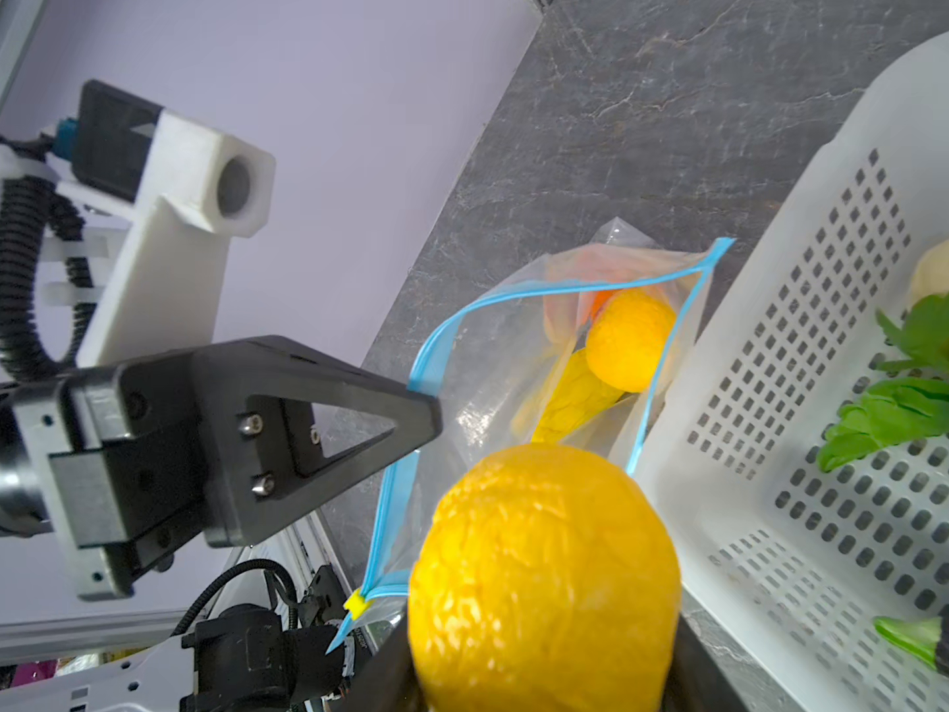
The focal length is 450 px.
- If a pan meant to centre the white perforated basket located at <789, 271> went the right way but far too far, which edge of the view would the white perforated basket located at <789, 271> drift toward, right or left?
Options: right | left
- left
- To set a cup down right next to the white perforated basket located at <789, 271>, which side of the image should it go on, right or left?
Options: left | right
- right
